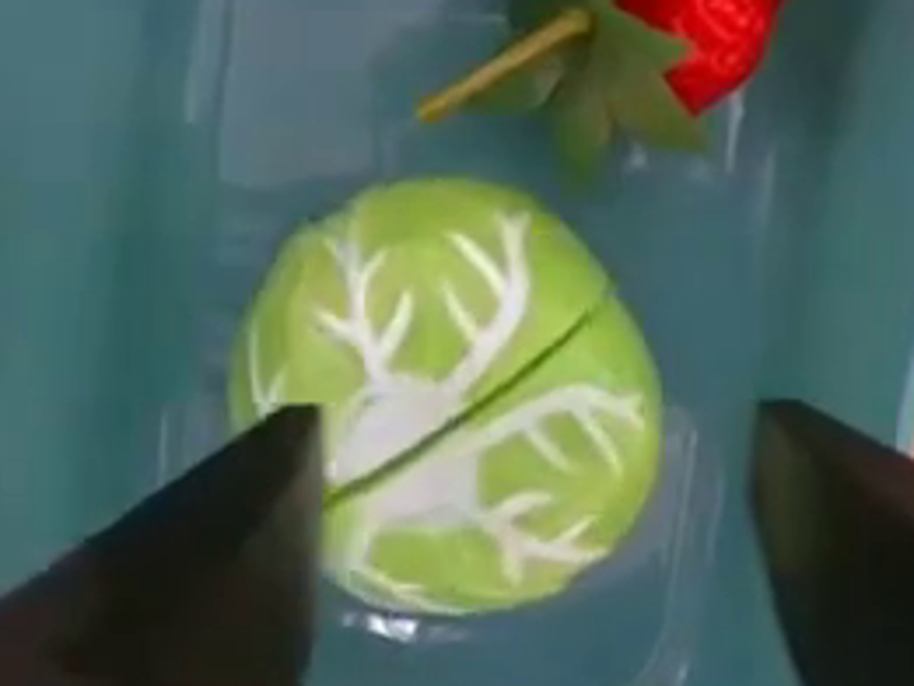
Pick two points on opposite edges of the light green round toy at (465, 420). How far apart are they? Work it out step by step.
Actual size ~ 5.0 cm
Opposite edges: (335, 213), (566, 581)
Size in pixels = sqrt((566 - 335)**2 + (581 - 213)**2) = 434 px
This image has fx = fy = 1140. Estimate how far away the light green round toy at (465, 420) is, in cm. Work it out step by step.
Depth = focal length * actual size / size in pixels = 1140 * 5.0 / 434 = 13.1 cm
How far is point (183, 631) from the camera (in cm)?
6.5
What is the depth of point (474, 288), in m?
0.126
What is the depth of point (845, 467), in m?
0.088
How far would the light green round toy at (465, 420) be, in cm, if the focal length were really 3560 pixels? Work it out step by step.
Depth = focal length * actual size / size in pixels = 3560 * 5.0 / 434 = 41.0 cm
